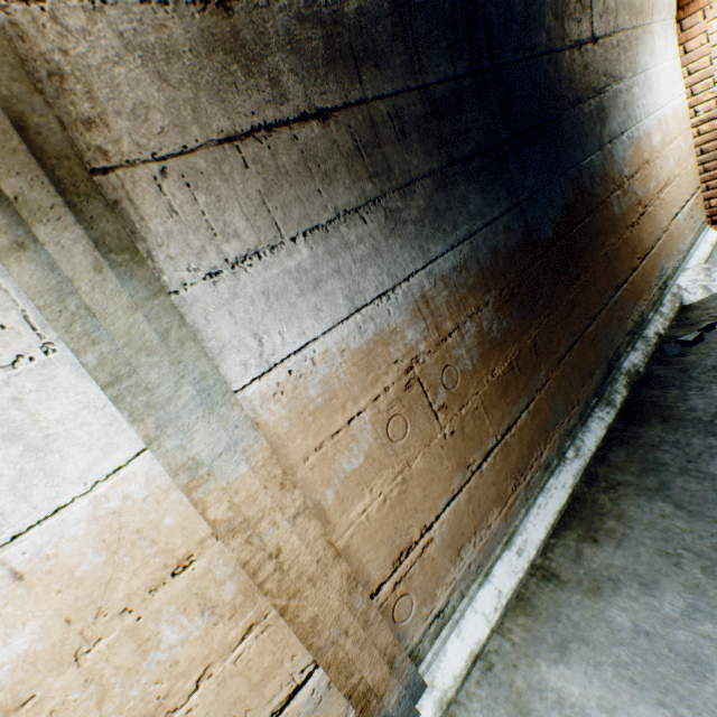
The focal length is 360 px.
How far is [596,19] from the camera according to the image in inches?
97.0

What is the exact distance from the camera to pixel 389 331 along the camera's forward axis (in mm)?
1453

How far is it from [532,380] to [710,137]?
13.1 ft

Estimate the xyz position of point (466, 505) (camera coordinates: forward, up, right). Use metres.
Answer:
(1.71, -0.70, 0.52)

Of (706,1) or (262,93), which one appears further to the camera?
(706,1)

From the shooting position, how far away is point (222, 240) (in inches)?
42.9

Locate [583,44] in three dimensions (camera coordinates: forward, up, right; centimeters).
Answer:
(240, 210, 150)

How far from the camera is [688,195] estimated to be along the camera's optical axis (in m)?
3.72

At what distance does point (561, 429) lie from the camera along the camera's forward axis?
2.22 meters

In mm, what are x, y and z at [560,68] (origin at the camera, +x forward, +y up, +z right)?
(2238, 1808, 1263)

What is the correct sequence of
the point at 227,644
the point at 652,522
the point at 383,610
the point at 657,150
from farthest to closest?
the point at 657,150 > the point at 652,522 > the point at 383,610 > the point at 227,644

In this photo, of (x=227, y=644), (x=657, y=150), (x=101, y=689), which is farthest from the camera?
(x=657, y=150)

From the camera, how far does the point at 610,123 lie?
266cm

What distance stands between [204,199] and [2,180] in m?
0.43

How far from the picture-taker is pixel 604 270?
258 centimetres

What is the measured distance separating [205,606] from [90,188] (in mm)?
1171

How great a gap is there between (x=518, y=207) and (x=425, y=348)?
42.1 inches

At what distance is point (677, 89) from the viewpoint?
355cm

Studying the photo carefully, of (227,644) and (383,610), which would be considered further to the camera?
(383,610)

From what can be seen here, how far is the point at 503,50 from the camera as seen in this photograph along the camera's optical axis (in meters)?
1.87

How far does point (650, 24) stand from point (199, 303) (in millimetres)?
4538

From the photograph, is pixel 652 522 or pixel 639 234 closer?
pixel 652 522

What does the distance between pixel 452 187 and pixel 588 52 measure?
1.89m
